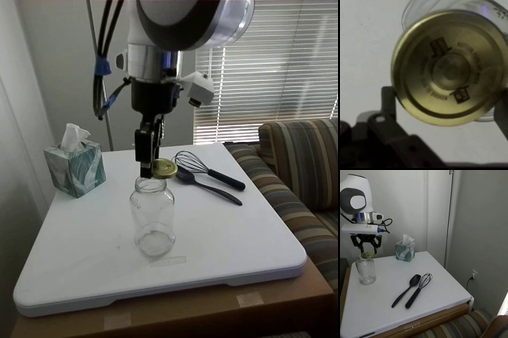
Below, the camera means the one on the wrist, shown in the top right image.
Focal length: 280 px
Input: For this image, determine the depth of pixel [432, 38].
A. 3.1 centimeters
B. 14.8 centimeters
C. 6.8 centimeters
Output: B. 14.8 centimeters
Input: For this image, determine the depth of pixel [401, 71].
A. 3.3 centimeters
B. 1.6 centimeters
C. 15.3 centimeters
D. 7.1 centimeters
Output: C. 15.3 centimeters
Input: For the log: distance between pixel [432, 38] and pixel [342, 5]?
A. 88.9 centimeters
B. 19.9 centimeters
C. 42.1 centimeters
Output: B. 19.9 centimeters
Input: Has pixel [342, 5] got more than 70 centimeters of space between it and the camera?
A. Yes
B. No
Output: B. No
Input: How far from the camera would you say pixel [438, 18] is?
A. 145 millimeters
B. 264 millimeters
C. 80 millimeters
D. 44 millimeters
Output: A. 145 millimeters
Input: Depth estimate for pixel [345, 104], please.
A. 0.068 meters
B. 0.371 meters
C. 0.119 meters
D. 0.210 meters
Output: B. 0.371 meters
